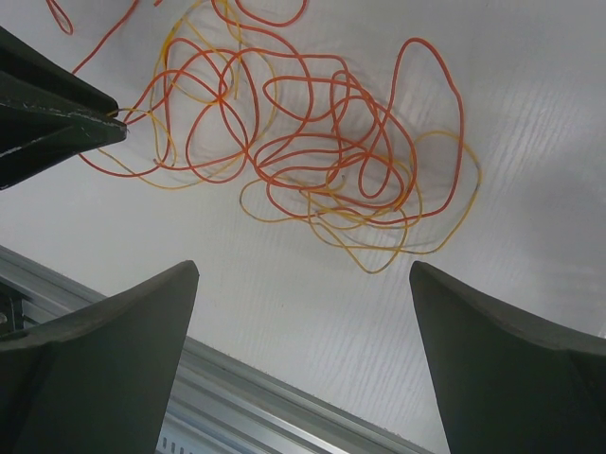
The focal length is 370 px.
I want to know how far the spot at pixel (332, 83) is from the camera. 0.230 meters
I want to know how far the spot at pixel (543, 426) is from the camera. 0.069 meters
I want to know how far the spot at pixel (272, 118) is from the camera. 0.248 meters
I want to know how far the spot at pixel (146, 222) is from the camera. 0.311 meters
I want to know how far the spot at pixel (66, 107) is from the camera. 0.180 meters
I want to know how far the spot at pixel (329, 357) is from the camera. 0.289 meters
